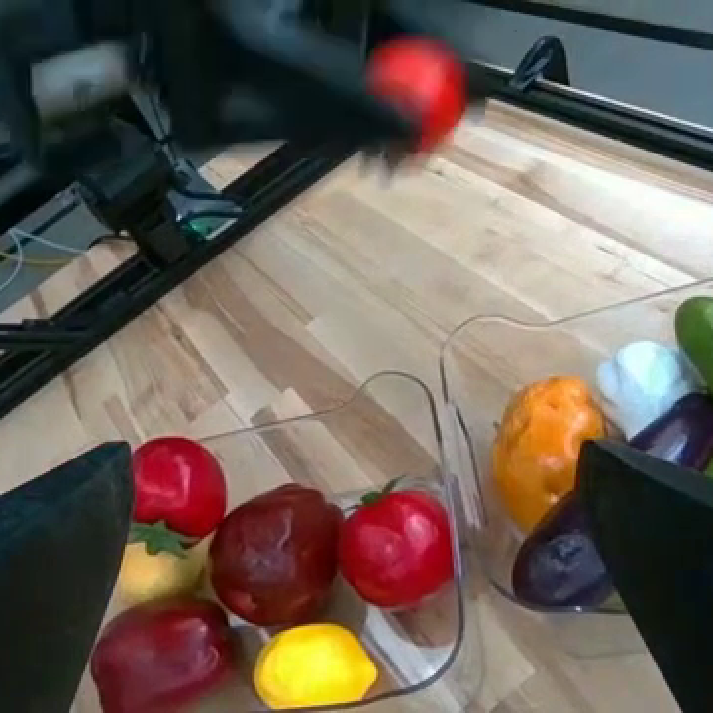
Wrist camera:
Prompt: Would the red tomato at (395, 541) be to the right of the fingers in this picture? Reply YES or NO.
Response: YES

Prompt: Determine whether a 50 centimeters forward translation of the gripper leaves the fingertips short of the point level with the red tomato at (395, 541). Reply YES or NO.
Response: NO

Prompt: To steer the gripper away from the red tomato at (395, 541), which vertical direction in the image is correct?
Response: up

